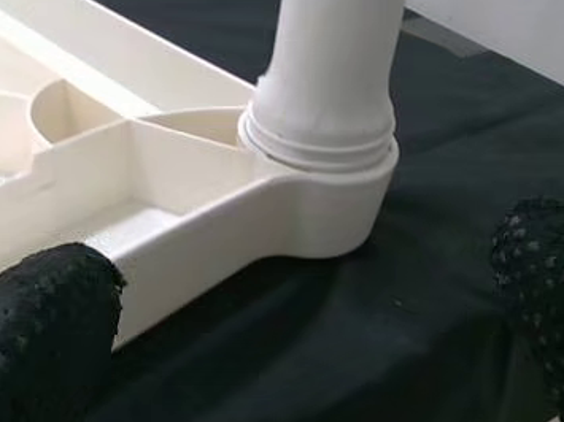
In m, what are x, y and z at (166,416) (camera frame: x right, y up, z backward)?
(-0.032, -0.057, -0.179)

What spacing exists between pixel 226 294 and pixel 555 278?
5.88 inches

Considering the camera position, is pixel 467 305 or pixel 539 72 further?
pixel 539 72

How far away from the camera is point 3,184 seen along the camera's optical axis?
18.6cm

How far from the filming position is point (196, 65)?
0.258 metres

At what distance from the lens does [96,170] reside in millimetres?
215

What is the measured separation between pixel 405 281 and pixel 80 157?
12.3 centimetres

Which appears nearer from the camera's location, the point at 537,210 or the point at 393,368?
the point at 537,210

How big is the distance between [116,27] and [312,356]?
0.170 meters

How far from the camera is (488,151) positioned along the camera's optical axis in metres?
0.340

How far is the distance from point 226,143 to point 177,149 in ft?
0.080

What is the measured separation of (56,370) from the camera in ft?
0.244

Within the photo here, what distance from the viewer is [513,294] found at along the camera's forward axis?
0.095 meters

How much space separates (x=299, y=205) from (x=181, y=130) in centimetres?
4.9

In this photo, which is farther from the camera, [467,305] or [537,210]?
[467,305]

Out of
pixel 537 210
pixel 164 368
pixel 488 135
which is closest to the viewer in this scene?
pixel 537 210

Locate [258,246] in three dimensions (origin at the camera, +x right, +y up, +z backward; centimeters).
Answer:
(-0.8, -1.2, -22.2)

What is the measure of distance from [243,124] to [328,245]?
5.3 cm

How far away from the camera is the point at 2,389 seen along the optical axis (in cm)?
6.3

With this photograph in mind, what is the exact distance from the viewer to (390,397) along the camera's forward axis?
0.682 feet

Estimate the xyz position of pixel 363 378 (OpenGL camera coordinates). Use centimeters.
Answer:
(2.5, -5.2, -20.2)

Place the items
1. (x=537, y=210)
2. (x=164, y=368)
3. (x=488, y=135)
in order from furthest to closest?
(x=488, y=135)
(x=164, y=368)
(x=537, y=210)

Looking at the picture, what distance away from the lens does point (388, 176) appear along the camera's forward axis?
0.233 meters
